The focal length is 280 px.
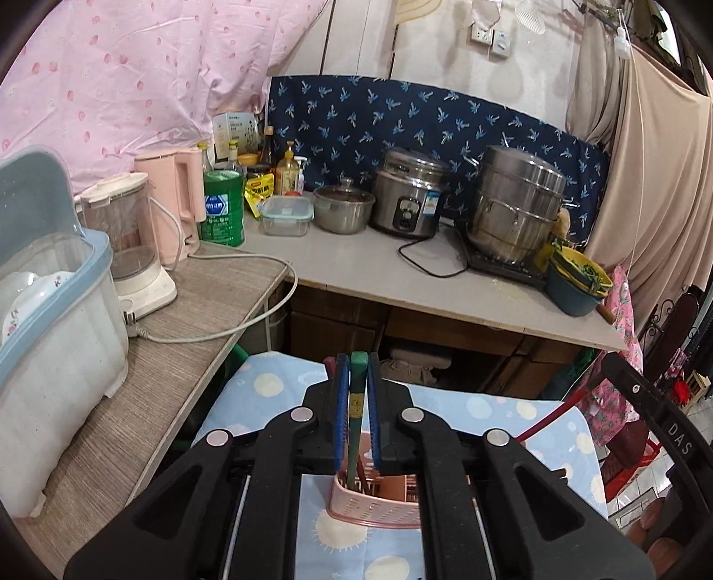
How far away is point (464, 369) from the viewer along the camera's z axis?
3.511ft

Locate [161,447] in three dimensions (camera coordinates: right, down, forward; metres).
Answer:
(-0.225, 0.182, 0.220)

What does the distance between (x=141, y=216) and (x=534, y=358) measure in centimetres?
108.9

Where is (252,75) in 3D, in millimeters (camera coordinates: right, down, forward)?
(-366, -754, 702)

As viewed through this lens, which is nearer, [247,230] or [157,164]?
[157,164]

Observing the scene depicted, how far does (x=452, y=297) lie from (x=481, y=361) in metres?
0.472

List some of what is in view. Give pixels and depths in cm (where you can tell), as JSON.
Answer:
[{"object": "green chopstick", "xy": [356, 401], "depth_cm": 11.9}, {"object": "pink basket", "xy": [374, 505], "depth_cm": 18.3}, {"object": "dark chopstick", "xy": [365, 480]}, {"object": "blue cloth", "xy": [262, 388], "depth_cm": 39.3}]

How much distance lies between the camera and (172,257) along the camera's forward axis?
0.477 m

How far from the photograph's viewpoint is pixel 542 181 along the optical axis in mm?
573

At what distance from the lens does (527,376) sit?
80.1 centimetres

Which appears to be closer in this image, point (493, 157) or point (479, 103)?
point (493, 157)

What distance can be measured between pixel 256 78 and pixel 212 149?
1.033 feet

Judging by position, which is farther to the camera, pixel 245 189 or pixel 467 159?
pixel 467 159

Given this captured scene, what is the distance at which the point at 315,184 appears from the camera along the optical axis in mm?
1118

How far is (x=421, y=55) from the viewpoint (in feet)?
2.575

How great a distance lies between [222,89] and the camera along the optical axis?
64.4cm

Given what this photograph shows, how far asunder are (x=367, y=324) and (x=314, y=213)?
367 millimetres

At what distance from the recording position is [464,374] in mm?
1058
